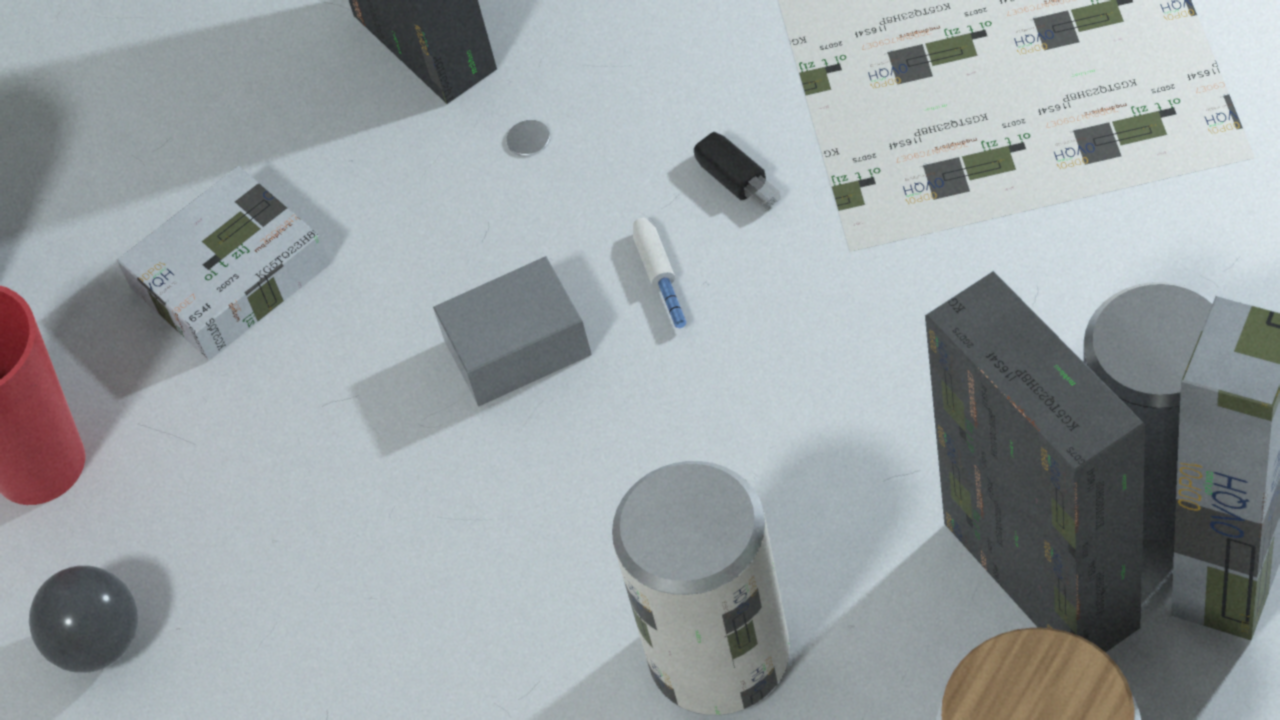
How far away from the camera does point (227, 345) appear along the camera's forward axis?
1418 millimetres

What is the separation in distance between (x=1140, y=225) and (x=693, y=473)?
31.8cm

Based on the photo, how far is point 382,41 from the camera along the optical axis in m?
1.52

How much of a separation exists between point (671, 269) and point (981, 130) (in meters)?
0.18

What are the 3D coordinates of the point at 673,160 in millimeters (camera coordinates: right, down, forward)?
(18, -105, 1447)

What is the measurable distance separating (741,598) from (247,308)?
1.177ft

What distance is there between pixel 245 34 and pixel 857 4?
1.118 ft

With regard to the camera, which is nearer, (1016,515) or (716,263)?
(1016,515)

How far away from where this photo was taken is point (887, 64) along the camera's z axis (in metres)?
1.46

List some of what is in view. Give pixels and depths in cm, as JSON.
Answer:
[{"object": "coin", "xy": [528, 138], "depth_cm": 146.6}, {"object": "ball", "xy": [83, 619], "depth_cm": 128.4}]

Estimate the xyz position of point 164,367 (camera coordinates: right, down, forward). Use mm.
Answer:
(-244, 4, 1417)

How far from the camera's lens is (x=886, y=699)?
125.5 cm

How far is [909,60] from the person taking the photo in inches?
57.56

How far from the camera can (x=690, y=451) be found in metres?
1.34

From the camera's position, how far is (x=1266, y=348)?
1101 mm

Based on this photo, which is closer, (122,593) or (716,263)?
(122,593)

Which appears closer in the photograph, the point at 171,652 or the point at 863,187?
the point at 171,652

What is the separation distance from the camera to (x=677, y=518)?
1.18 metres
